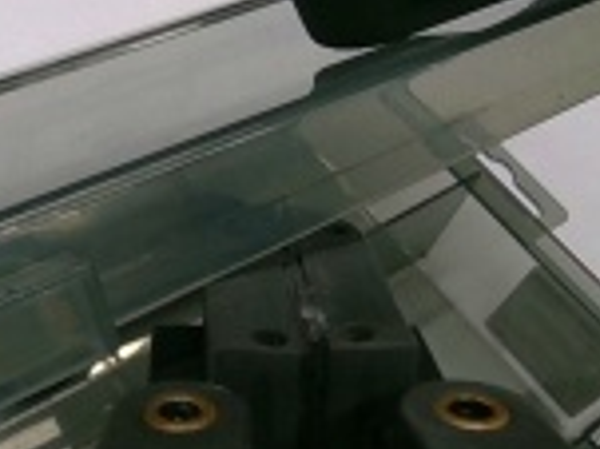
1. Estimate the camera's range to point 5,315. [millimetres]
The depth is 77 millimeters.
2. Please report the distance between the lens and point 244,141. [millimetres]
87 millimeters from the camera.
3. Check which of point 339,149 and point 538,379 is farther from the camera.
Point 538,379, it's more distant.
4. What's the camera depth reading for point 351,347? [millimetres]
Roughly 81 millimeters from the viewpoint.
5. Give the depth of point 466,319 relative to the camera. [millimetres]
248 millimeters from the camera.
